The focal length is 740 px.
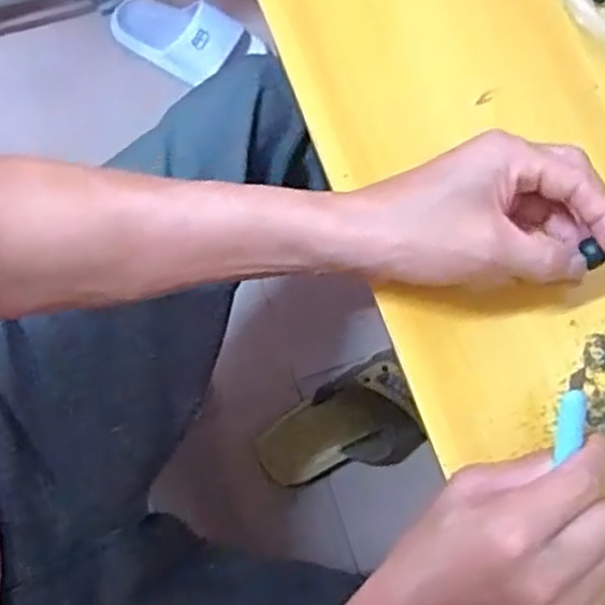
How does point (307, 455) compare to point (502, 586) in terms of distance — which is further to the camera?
point (307, 455)

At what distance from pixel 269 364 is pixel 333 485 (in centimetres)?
16.5

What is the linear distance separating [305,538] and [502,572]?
536mm

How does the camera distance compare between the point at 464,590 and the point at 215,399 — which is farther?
the point at 215,399

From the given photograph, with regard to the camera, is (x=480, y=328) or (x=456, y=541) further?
(x=480, y=328)

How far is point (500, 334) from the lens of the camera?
486 millimetres

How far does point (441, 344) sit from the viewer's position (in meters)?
0.496

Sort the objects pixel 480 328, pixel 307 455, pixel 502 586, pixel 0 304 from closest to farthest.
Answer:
1. pixel 502 586
2. pixel 0 304
3. pixel 480 328
4. pixel 307 455

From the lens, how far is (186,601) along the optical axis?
553mm

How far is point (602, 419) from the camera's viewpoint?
394 mm

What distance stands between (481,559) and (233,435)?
58.6cm

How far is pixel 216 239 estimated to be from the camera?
1.206ft

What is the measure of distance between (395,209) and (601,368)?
152mm

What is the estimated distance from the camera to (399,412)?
848mm

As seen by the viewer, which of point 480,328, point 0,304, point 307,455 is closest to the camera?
point 0,304

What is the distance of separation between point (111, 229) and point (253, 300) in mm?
545

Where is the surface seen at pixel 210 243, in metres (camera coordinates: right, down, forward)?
(-0.046, -0.030, 0.369)

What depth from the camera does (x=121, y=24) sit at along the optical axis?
102.5cm

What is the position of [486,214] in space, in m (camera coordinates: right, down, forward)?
(0.086, -0.041, 0.340)

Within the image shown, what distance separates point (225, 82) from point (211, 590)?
417 mm

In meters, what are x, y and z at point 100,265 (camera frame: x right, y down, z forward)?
(-0.103, -0.019, 0.381)

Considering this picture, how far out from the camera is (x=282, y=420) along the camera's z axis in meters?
0.888

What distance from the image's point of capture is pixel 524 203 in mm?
386
